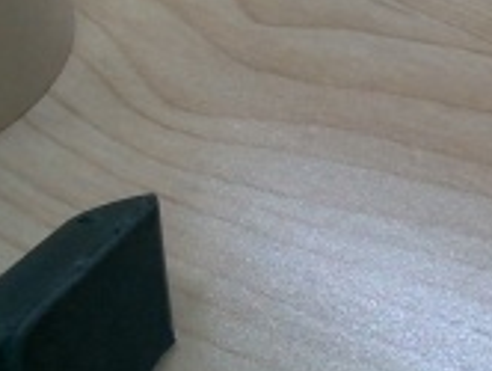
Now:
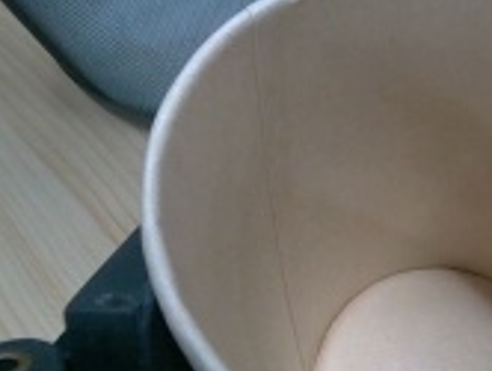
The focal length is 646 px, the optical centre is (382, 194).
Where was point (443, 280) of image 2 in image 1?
out of view
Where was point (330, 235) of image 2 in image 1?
out of view
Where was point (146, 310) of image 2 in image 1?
on the gripper
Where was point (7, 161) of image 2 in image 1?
out of view
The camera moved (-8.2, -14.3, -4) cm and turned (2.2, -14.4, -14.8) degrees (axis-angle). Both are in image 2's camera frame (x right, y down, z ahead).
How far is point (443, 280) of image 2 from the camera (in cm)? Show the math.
Same point in image 1: out of view, so can't triangulate
Estimated depth ≈ 16.9 cm
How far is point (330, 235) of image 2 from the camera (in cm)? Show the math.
Same point in image 1: out of view, so can't triangulate
Estimated depth ≈ 14.2 cm
